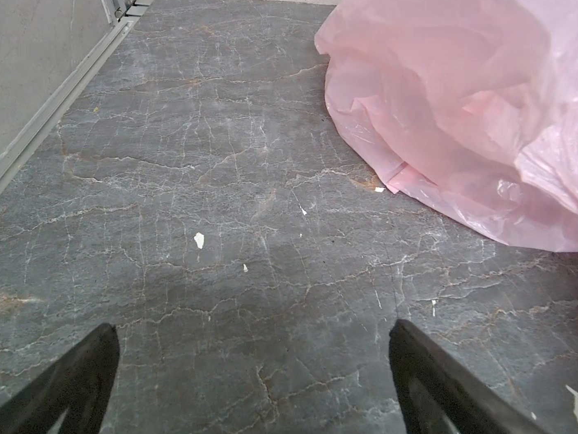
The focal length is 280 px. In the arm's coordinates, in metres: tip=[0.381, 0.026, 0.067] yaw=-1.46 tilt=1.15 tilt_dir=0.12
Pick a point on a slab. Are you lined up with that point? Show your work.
Slab: pixel (201, 165)
Where the gripper would land if it went straight down: (252, 371)
Offset right in the image: about -0.037 m
Offset up in the image: about 0.125 m
Image right, in the arm's axes = (cos(yaw), sin(yaw)) = (cos(-1.46), sin(-1.46)) = (0.111, -0.994)
Image up, in the arm's axes = (-sin(yaw), cos(yaw)) = (0.994, 0.111)
Move = offset right * image right + offset up * image up = -0.037 * (0.111, -0.994) + 0.125 * (0.994, 0.111) = (0.120, 0.051) m
Target = tip + move = (0.381, 0.026) + (0.120, 0.051) = (0.501, 0.077) m
Length of the move = sqrt(0.120^2 + 0.051^2) = 0.130 m
Lined up (within 0.02 m)? 0.130 >= 0.02, so no
